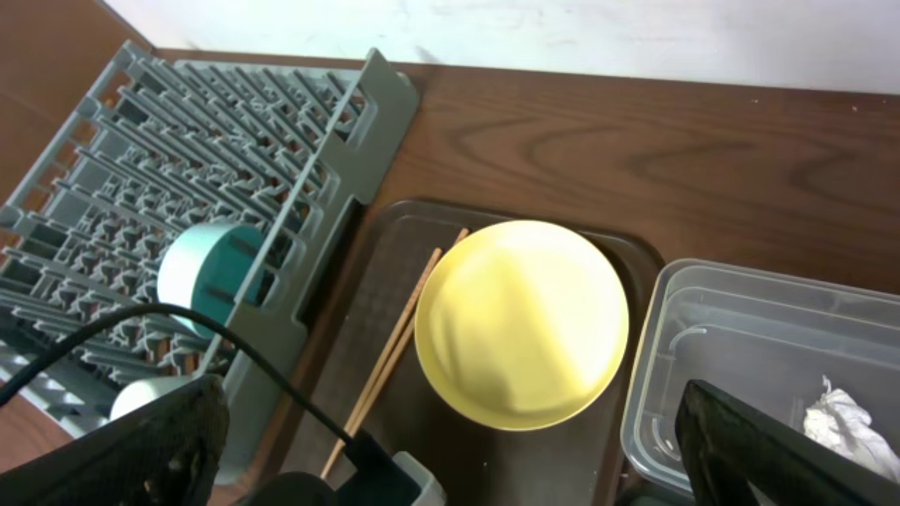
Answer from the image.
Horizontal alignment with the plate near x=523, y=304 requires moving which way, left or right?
Right.
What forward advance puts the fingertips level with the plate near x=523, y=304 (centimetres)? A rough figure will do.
29 centimetres.
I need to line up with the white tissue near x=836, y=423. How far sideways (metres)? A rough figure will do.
0.25 metres to the right.
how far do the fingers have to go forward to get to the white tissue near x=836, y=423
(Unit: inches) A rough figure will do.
6 inches.
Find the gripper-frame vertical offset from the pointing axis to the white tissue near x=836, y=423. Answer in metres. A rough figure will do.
0.15 metres down.
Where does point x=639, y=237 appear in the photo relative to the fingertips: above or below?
Above.
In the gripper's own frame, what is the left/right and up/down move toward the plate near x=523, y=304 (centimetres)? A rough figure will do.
7 centimetres to the right, then 15 centimetres down.
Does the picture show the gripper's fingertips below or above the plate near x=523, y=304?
Below.
